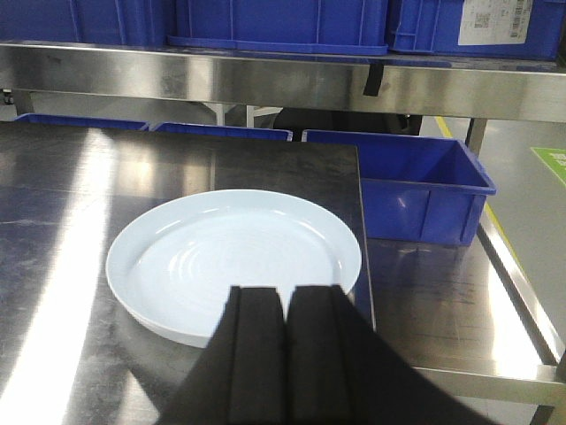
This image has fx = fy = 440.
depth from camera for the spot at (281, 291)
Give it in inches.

12.3 inches

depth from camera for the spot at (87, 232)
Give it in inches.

15.1 inches

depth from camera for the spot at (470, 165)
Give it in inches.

38.8 inches

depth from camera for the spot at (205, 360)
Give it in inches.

3.3 inches

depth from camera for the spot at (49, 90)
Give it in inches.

23.2 inches

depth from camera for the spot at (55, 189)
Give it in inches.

17.9 inches

